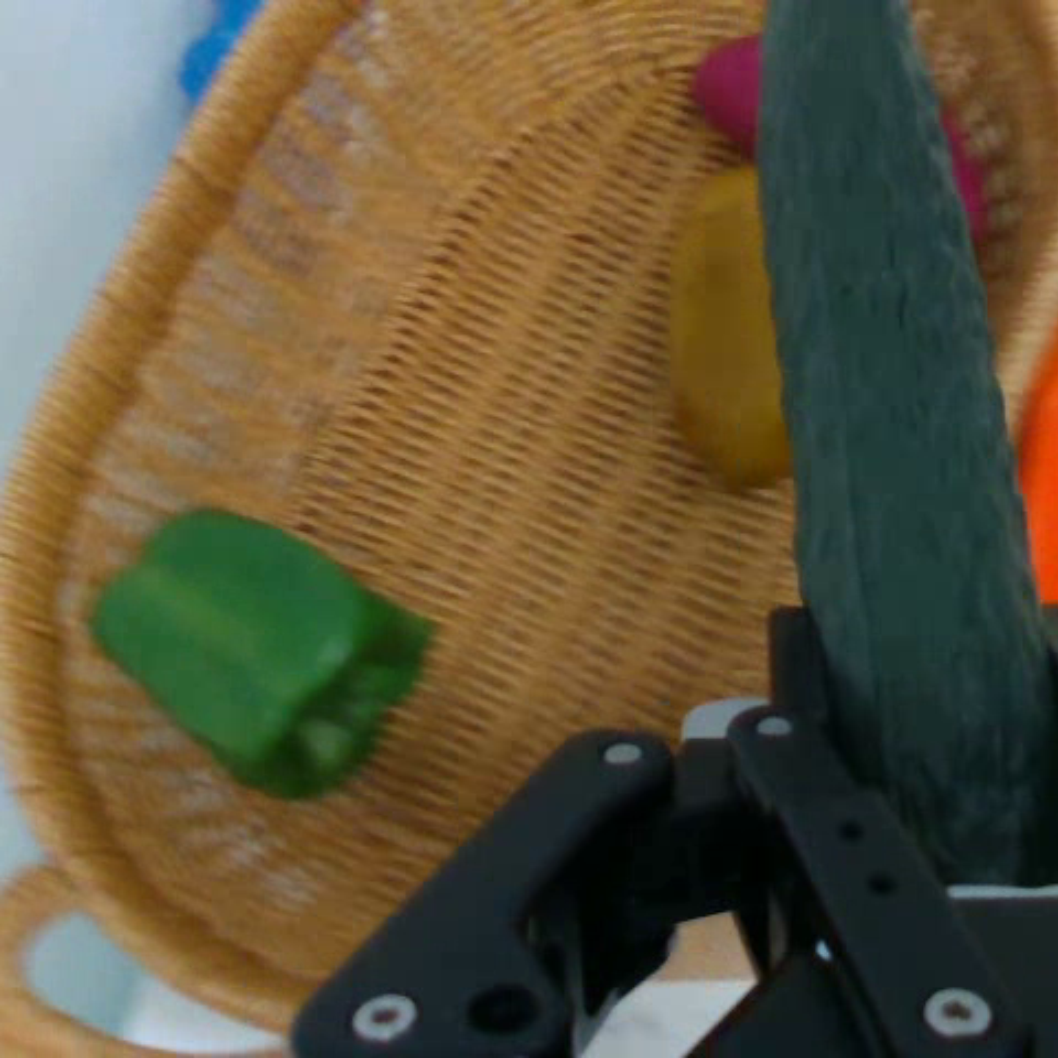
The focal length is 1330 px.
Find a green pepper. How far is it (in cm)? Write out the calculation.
Pixel: (252, 644)
Opposite edges: (128, 566), (380, 732)
Size in the image = √((380 - 128)² + (732 - 566)²) = 302 px
Actual size ≈ 8.4 cm
Depth = focal length × actual size / size in the image = 1330 × 8.4 / 302 = 37.0 cm
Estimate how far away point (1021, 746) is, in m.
0.158
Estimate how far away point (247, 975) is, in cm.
35.1
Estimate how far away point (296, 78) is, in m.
0.421
